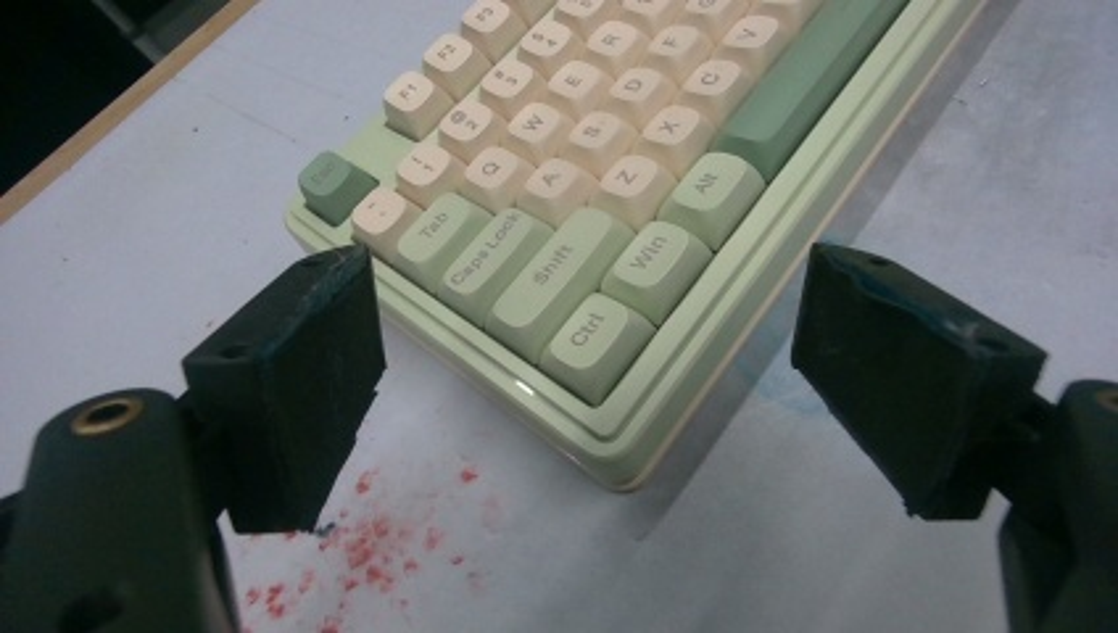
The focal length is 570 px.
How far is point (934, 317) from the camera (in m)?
0.075
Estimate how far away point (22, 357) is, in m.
0.245
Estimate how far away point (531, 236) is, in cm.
14.6
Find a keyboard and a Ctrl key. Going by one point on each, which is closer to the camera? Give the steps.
Keyboard: pixel (589, 185), depth ≈ 15.2 cm
Ctrl key: pixel (602, 336), depth ≈ 12.5 cm
Comparison: 12.5 < 15.2
Answer: Ctrl key
